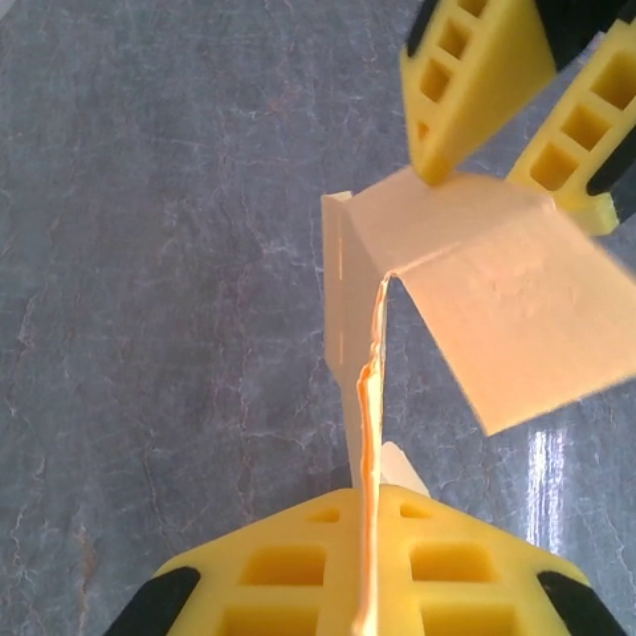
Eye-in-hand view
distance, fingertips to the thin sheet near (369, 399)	1 inch
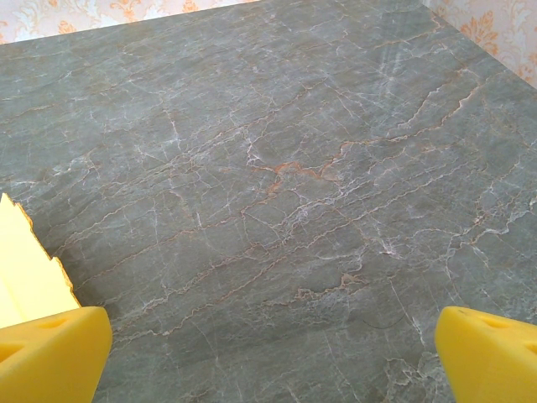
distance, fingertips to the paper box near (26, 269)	5 inches
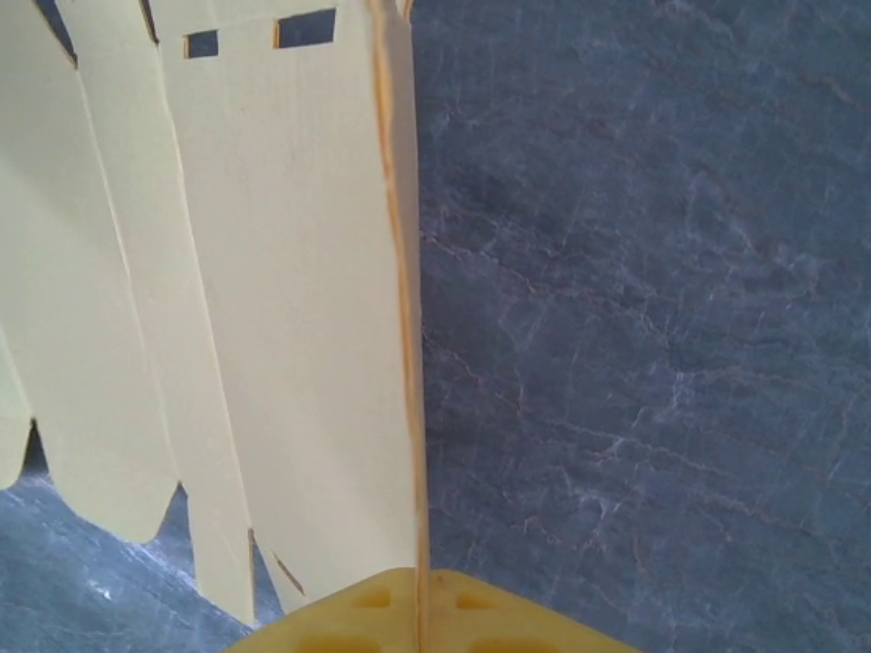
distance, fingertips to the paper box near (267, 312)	3 inches
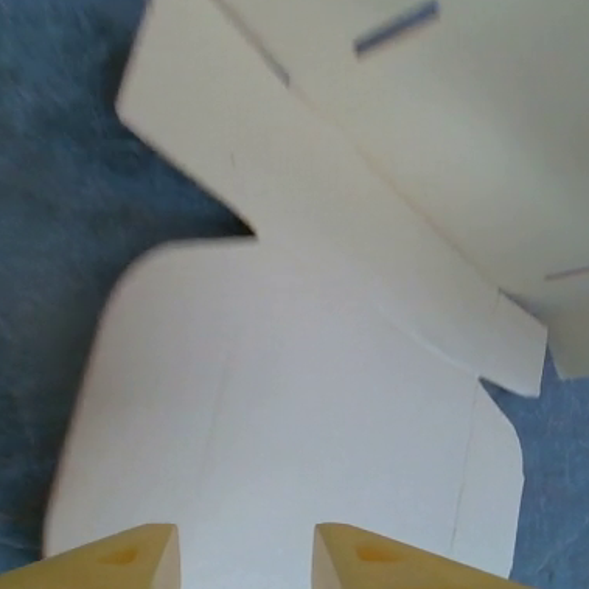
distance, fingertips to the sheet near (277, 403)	3 inches
